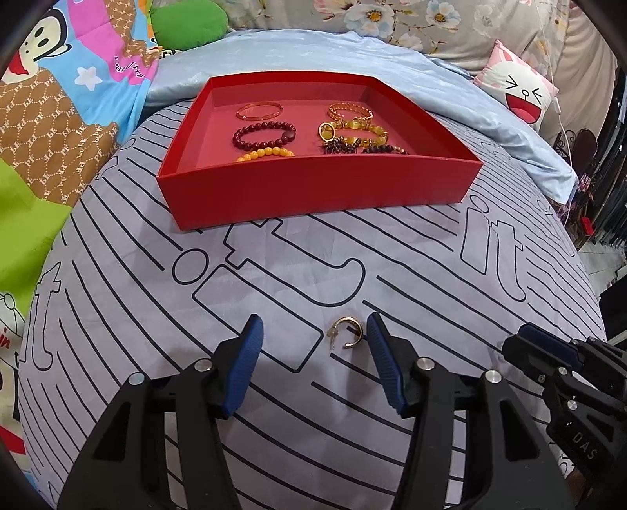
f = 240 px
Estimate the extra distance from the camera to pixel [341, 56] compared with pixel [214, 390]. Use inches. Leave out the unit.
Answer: 13.9
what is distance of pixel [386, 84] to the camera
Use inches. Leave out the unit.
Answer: 10.2
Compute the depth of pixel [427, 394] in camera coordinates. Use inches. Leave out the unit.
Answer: 2.4
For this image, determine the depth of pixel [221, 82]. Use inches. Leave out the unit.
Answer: 9.7
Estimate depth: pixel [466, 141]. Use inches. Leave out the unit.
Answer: 11.7
